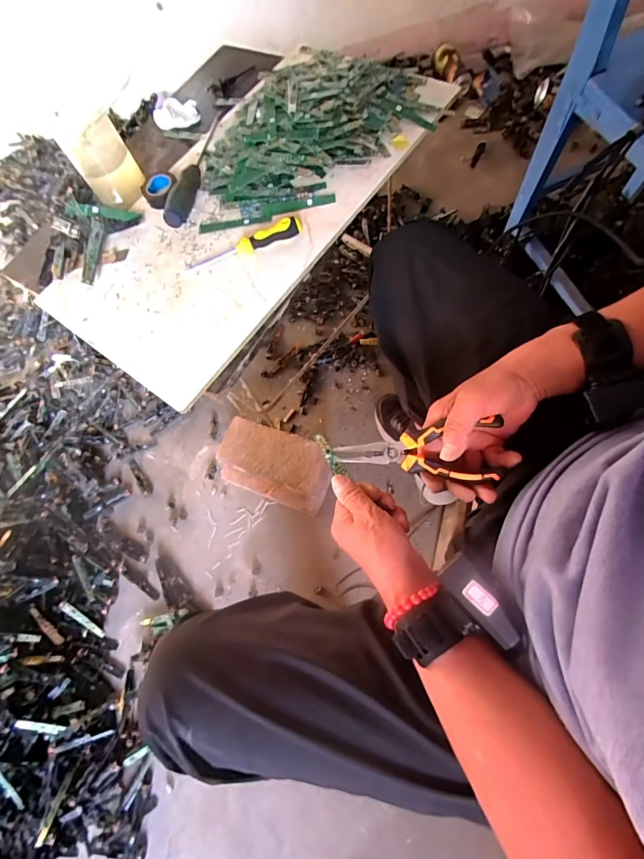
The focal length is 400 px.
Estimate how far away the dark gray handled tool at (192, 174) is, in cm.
58.8
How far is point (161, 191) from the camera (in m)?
0.56
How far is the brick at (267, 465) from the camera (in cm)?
84.2
